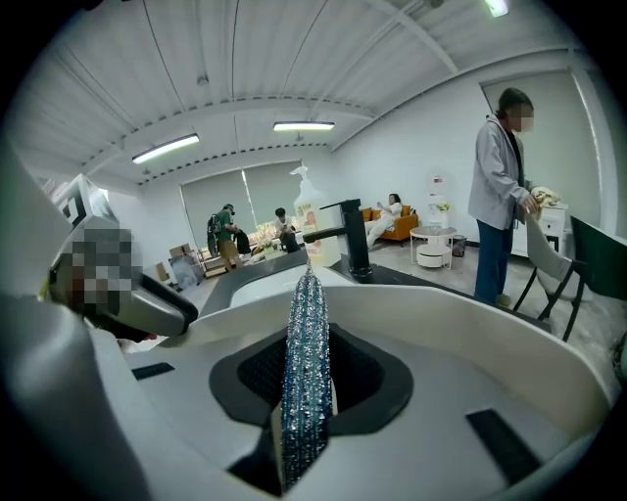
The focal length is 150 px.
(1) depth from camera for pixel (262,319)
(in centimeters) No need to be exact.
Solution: 14
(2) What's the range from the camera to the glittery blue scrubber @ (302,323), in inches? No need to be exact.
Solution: 3
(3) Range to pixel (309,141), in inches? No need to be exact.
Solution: 134
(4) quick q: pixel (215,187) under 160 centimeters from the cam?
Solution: No.
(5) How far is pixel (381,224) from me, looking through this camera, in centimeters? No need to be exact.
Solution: 253
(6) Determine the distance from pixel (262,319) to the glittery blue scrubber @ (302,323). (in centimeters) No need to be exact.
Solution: 8
